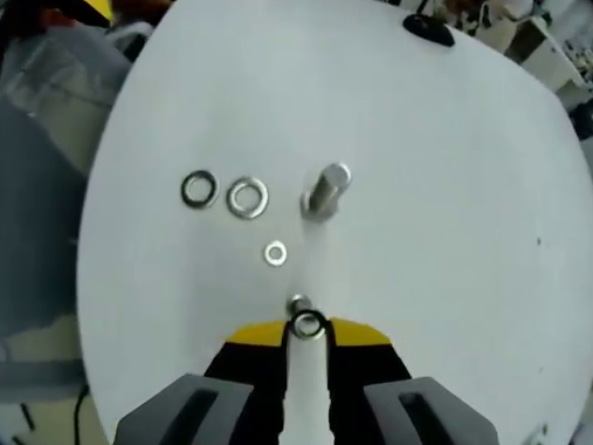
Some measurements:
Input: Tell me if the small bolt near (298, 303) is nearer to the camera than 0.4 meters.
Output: Yes
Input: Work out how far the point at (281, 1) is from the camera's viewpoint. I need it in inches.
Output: 11.1 inches
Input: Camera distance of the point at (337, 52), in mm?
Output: 257 millimeters
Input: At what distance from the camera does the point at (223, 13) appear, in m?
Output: 0.264 meters
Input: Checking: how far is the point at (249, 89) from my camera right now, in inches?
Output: 9.0 inches
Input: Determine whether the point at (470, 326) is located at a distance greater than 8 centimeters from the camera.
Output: Yes
